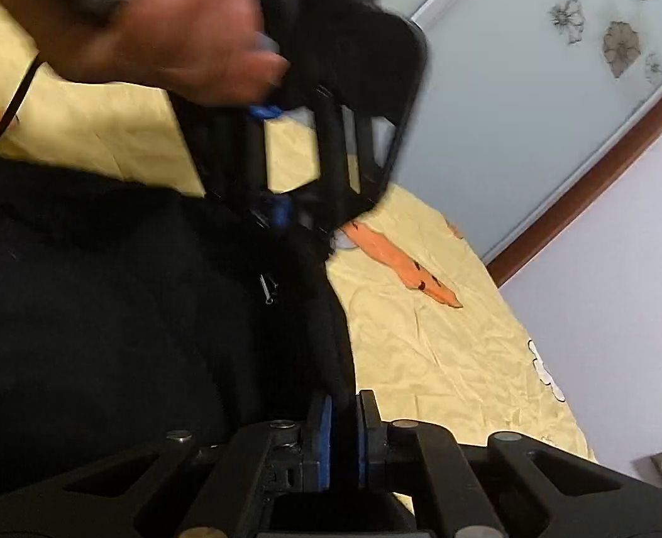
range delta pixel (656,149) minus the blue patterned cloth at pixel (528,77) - Blue patterned cloth not found
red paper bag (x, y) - Not in frame
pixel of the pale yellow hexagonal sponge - No pale yellow hexagonal sponge in view
yellow bedsheet pixel - (430,354)
